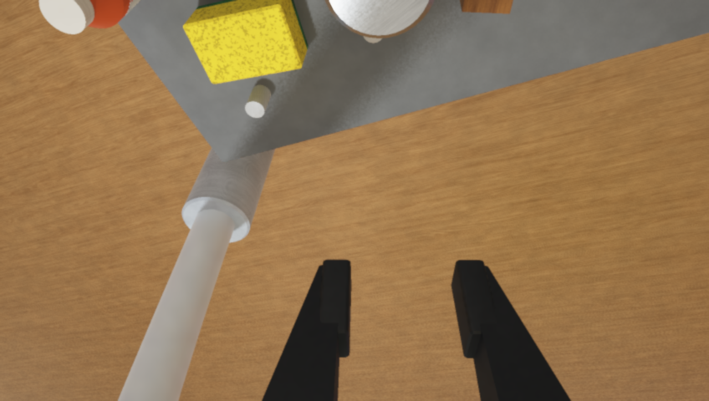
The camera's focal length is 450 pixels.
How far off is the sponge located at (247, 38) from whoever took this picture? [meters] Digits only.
0.39
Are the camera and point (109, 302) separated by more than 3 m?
Nope.
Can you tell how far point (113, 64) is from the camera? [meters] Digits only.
1.24
